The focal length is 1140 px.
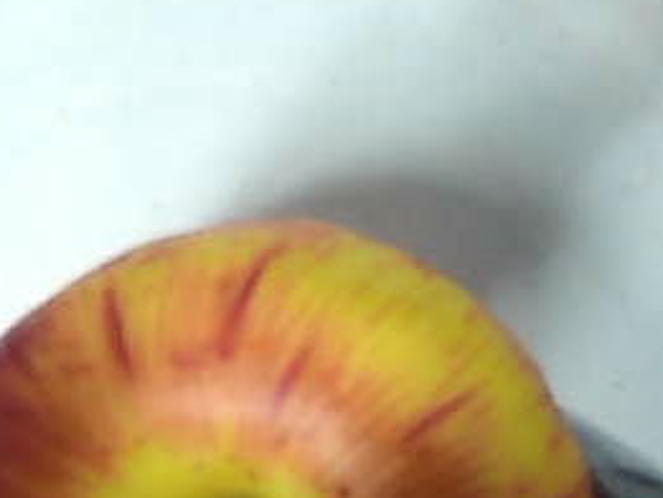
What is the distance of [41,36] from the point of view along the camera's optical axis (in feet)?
0.517

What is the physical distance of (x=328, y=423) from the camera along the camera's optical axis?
0.306ft

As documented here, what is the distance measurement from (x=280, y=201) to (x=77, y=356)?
0.070 metres

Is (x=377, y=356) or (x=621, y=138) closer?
(x=377, y=356)

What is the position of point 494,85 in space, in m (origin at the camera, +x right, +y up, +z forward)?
(0.021, 0.022, 0.153)

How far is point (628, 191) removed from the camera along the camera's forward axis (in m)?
0.153

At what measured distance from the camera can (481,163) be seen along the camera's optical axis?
15.9 cm

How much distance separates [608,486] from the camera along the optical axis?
0.114 meters

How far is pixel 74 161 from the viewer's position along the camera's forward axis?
161 mm

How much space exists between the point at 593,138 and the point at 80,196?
7.1 centimetres

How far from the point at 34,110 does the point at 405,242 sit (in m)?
0.056

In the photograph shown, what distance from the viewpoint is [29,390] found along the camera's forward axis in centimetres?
9.7

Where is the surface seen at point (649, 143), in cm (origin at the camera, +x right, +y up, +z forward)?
(4.0, 1.4, 15.0)

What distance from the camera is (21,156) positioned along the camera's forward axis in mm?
161

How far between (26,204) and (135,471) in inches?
3.10

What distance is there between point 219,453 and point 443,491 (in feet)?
0.060

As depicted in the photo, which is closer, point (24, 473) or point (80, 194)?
point (24, 473)

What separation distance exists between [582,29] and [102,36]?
0.213 ft

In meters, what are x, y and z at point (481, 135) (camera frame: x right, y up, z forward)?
(0.020, 0.015, 0.157)

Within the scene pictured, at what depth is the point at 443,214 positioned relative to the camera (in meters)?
0.162
